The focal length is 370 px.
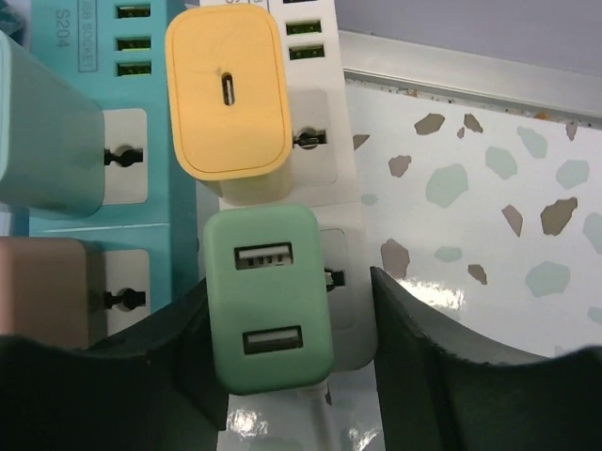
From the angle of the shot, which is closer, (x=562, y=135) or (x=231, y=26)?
(x=231, y=26)

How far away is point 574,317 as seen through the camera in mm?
155

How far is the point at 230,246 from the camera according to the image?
8.0cm

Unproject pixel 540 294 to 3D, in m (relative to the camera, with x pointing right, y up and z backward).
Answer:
(0.098, -0.027, -0.155)

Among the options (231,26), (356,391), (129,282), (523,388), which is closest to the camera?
(523,388)

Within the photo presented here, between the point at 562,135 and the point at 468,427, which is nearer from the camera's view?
the point at 468,427

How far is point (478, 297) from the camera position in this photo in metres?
0.155

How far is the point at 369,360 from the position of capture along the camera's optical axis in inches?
4.77

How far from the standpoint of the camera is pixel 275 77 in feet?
0.281

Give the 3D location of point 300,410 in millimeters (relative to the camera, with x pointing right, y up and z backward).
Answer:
(-3, -73, -150)

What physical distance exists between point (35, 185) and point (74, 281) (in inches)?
1.04

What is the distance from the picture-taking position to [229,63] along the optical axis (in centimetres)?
8.6

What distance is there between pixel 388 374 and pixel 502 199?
0.095 m

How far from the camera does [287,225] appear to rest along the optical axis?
8.1cm

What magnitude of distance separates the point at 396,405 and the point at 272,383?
4.3 centimetres

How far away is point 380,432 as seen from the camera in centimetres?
15.0

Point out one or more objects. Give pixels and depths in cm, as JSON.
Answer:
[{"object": "yellow plug", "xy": [228, 95], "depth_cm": 8.6}, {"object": "green USB plug", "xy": [268, 296], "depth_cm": 8.0}, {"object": "white power strip", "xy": [340, 182], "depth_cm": 12.0}, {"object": "teal strip", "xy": [85, 141], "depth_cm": 11.0}]
